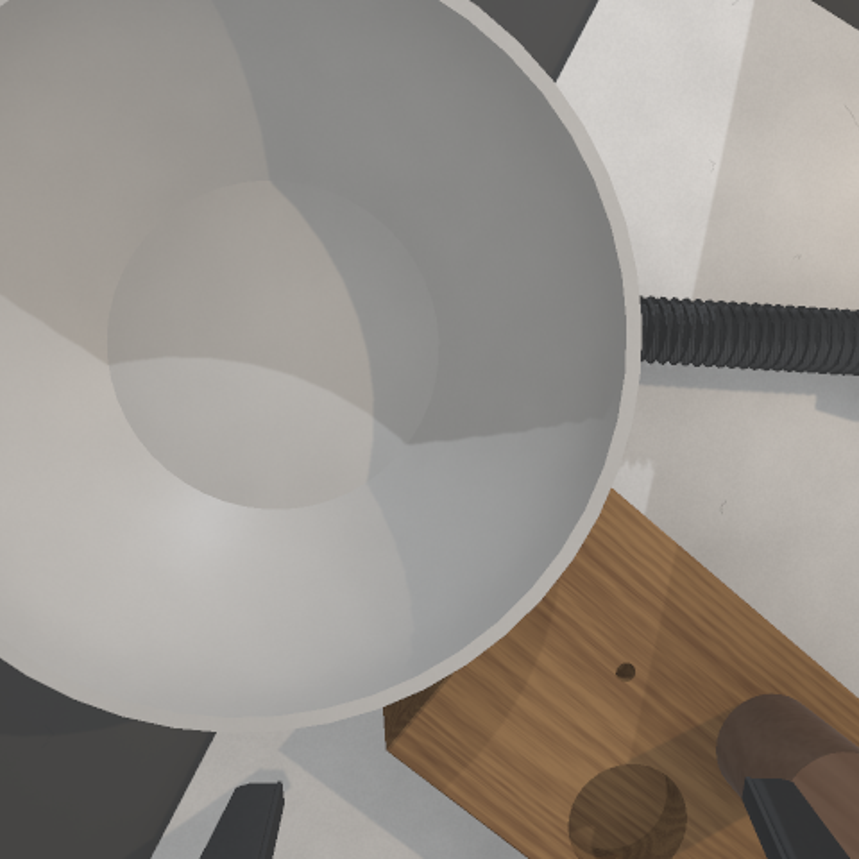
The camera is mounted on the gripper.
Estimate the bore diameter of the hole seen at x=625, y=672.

approx. 4 millimeters

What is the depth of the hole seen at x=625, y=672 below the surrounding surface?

approx. 7 millimeters

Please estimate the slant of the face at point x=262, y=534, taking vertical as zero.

approx. 50°

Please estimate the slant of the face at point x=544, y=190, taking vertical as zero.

approx. 26°

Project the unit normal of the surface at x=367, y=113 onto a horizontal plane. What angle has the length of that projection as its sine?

approx. 49°

